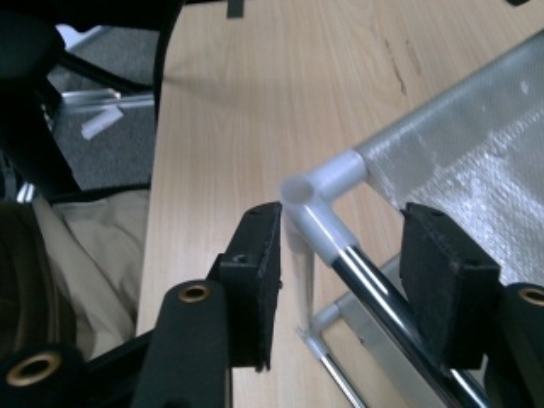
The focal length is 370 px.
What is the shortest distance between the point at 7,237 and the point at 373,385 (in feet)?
1.213

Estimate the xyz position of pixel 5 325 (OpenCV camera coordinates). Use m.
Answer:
(-0.224, 0.103, 0.333)

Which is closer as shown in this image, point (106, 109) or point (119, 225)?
point (119, 225)

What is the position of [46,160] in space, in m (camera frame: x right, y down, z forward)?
(-0.306, -0.059, 0.533)

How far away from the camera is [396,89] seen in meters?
0.388

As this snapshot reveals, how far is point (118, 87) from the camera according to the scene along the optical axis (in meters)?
1.281

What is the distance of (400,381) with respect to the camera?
0.832ft

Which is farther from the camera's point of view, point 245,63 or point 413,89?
point 245,63

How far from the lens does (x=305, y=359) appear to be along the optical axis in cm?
27.1

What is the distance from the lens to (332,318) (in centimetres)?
28.1

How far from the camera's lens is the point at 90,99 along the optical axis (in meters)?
1.323

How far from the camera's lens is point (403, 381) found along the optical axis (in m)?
0.253

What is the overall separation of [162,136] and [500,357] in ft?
1.244

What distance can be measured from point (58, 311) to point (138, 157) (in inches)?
34.79

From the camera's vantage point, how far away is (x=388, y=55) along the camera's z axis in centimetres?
41.5

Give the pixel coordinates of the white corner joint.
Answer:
(320, 199)

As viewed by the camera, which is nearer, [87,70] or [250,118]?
[250,118]

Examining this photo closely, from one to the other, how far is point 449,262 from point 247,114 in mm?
350
